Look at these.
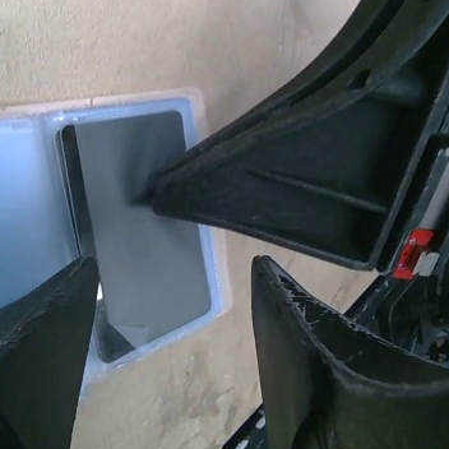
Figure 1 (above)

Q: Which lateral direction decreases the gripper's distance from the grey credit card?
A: Left
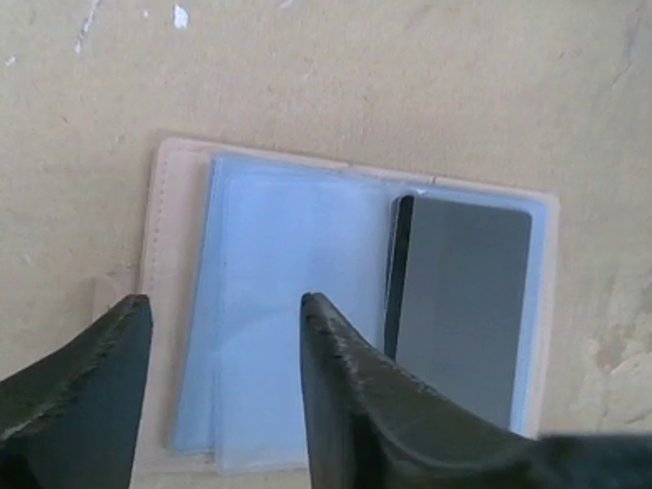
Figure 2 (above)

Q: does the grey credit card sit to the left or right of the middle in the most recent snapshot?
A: Right
